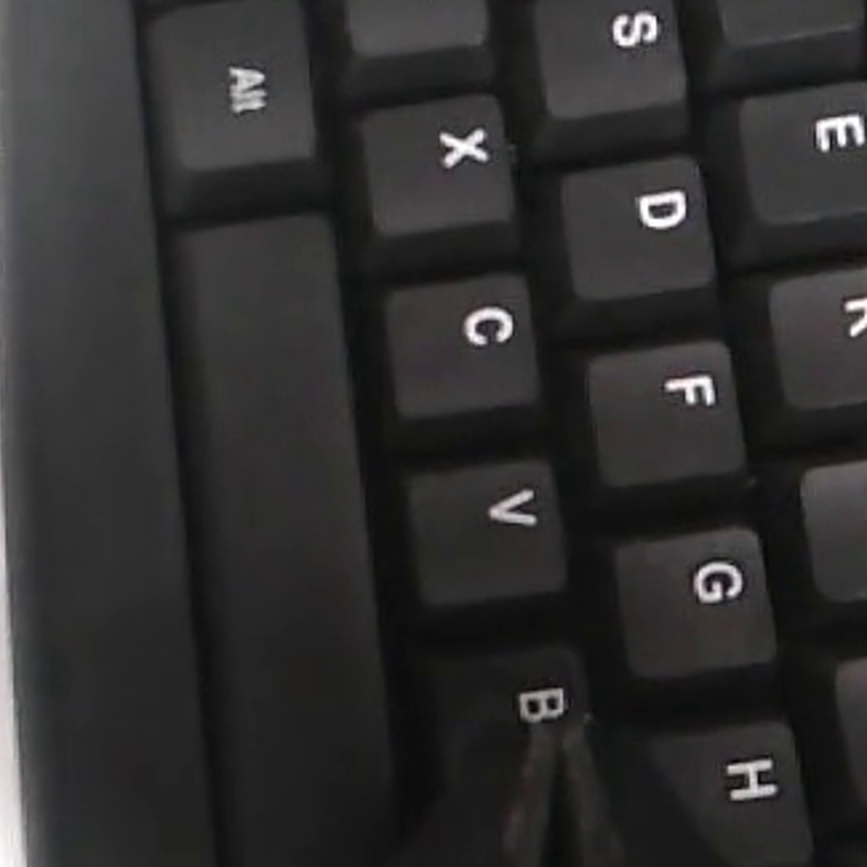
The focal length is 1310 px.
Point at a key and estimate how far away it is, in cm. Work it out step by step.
Pixel: (230, 65)
Edges: (219, 5), (245, 206)
Size in the image = √((245 - 219)² + (206 - 5)²) = 203 px
Real size ≈ 2.1 cm
Distance = focal length × real size / size in the image = 1310 × 2.1 / 203 = 13.6 cm
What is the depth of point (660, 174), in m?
0.130
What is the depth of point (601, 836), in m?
0.092
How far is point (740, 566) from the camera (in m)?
0.125
